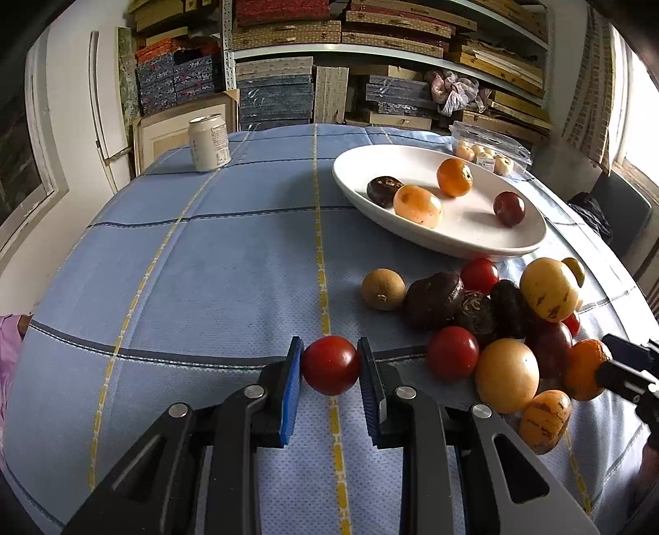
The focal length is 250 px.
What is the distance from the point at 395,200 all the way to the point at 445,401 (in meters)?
0.161

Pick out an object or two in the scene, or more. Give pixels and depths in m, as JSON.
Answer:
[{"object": "cherry tomato", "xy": [331, 364], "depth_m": 0.107}]

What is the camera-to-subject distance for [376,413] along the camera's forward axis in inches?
2.93

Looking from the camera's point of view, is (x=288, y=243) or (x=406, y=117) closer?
(x=288, y=243)

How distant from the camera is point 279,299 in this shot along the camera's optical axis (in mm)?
173

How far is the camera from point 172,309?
6.40 inches

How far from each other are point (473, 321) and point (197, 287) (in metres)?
0.197

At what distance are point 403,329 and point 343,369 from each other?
0.217 ft

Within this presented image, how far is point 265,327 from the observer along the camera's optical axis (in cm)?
15.7

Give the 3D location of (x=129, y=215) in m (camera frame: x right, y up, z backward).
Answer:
(-0.270, 0.087, -0.252)

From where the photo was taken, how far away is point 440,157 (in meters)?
0.333

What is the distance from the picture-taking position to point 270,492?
0.088m

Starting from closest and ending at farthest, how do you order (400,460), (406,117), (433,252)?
(400,460) → (433,252) → (406,117)

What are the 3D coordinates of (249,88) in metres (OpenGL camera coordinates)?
(-0.417, 0.978, -0.971)

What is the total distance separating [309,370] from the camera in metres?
0.110

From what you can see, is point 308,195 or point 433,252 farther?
point 308,195

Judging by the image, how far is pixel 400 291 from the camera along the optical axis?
0.508 feet

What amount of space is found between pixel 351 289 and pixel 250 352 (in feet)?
0.270
